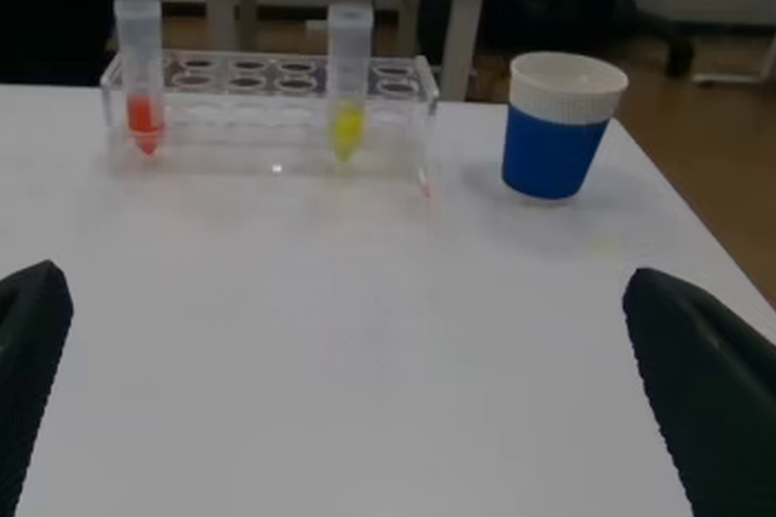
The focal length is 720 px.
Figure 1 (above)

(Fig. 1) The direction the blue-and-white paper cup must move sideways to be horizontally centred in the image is left.
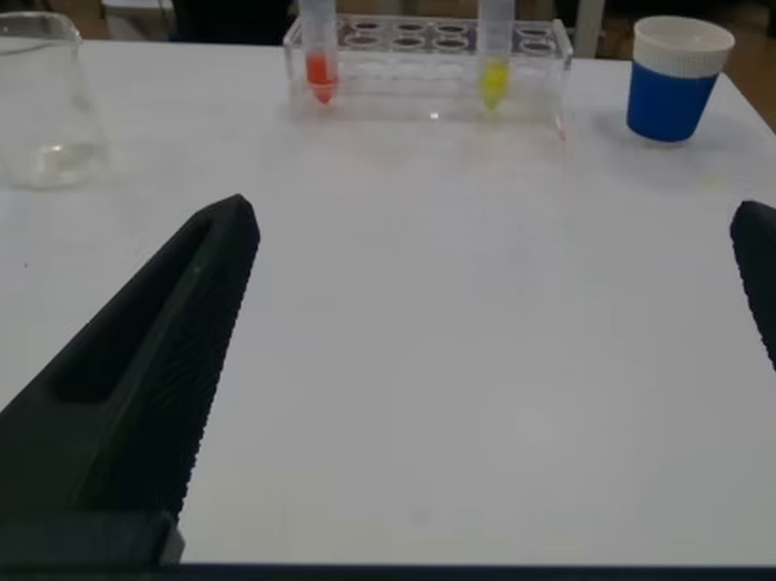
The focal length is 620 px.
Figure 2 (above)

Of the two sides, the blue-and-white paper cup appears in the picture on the right.
